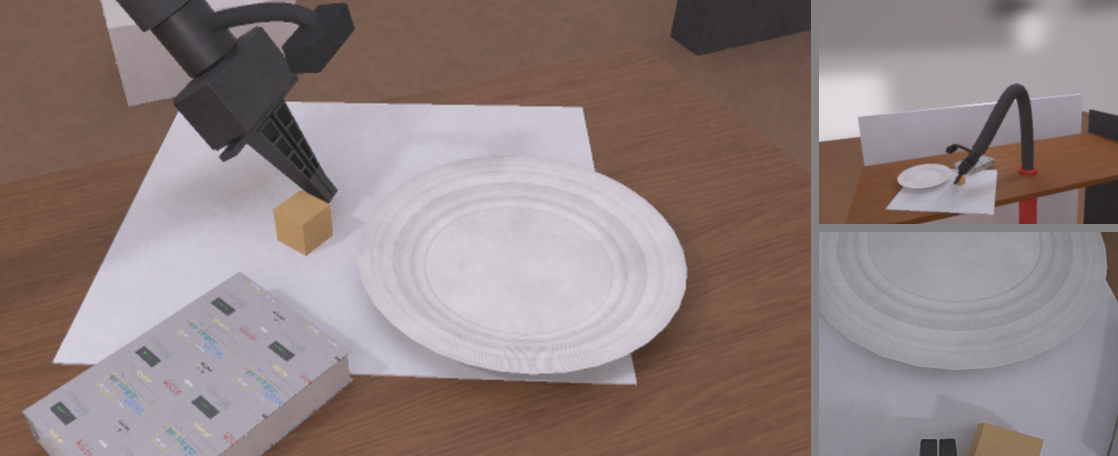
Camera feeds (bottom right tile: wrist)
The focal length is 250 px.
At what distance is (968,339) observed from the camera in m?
0.156

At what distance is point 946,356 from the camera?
0.482 ft

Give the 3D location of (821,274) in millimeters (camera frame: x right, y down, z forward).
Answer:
(-110, -57, 164)

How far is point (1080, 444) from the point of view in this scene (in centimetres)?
15.5

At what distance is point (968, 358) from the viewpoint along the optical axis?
0.147 m

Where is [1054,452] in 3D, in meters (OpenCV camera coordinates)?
(0.060, 0.071, 0.152)

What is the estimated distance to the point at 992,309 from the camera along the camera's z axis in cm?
17.3

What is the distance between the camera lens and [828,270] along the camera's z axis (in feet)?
0.550

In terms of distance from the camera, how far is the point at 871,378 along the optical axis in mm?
160

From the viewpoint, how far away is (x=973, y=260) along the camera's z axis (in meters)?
0.191

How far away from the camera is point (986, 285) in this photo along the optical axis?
0.184 m

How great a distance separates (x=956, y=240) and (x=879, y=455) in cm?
17.5

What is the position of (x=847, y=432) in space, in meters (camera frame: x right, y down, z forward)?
(-0.080, 0.059, 0.146)
